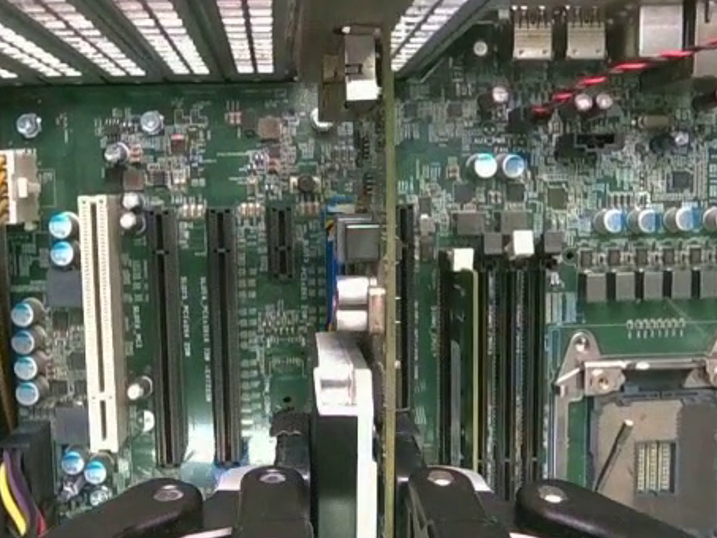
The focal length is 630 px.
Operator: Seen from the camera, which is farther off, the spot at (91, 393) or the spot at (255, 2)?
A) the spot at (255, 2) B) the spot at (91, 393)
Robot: B
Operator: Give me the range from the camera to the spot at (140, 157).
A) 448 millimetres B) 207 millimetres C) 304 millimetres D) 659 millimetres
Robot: B
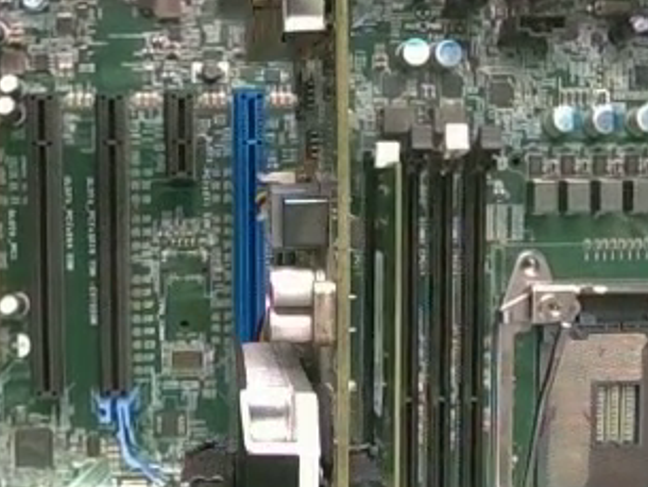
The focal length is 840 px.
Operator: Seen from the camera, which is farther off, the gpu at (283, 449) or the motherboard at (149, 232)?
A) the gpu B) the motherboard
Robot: B
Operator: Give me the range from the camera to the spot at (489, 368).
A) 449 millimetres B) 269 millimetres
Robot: B
